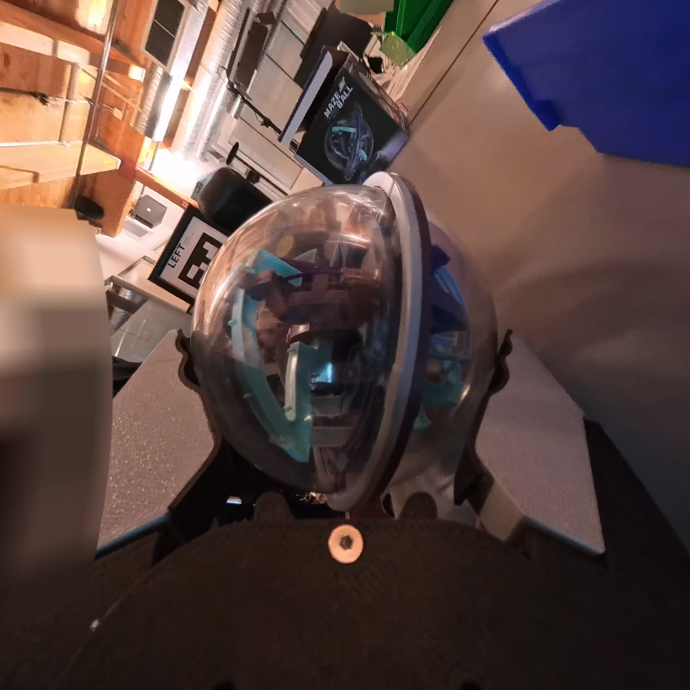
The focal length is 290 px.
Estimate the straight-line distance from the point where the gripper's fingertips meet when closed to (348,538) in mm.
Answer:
112

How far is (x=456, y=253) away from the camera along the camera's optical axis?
0.12 meters

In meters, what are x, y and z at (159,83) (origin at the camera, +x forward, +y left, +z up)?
(3.561, 2.288, 3.216)

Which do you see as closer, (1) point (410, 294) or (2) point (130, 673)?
(2) point (130, 673)

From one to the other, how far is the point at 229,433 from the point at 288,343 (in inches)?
1.75

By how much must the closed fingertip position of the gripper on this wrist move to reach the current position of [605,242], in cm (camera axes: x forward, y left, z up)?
(0.0, -13.8, 4.0)

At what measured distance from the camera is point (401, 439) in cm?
8.5

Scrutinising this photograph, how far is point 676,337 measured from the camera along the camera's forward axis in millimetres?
113

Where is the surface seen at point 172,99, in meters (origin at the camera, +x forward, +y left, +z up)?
(3.855, 2.295, 3.271)

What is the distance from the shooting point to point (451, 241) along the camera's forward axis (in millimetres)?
119

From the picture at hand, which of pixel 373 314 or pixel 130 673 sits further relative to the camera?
pixel 373 314

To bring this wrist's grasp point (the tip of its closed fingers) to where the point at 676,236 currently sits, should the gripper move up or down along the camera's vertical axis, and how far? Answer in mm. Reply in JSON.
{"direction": "up", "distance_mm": 34}

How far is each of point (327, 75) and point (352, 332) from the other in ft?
2.10

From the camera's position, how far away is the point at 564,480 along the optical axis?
2.54 inches

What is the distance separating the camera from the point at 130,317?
4.31 m

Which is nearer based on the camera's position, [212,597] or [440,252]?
[212,597]

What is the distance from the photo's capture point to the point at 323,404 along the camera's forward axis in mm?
101

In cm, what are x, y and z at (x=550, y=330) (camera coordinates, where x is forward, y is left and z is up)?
(15.5, -11.0, 0.8)

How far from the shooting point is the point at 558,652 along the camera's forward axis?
39 millimetres

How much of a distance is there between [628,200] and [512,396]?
15.2 cm

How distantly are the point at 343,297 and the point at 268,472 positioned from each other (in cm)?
7.4

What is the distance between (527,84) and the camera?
6.48 inches

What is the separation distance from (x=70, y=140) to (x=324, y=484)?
19.735 ft

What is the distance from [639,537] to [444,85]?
711 millimetres

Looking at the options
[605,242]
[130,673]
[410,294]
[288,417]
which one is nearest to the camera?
[130,673]

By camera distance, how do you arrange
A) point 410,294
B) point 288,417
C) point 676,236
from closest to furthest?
1. point 410,294
2. point 288,417
3. point 676,236

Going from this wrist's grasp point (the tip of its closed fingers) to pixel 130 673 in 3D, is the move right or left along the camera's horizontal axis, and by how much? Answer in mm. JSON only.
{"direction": "left", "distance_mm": 27}
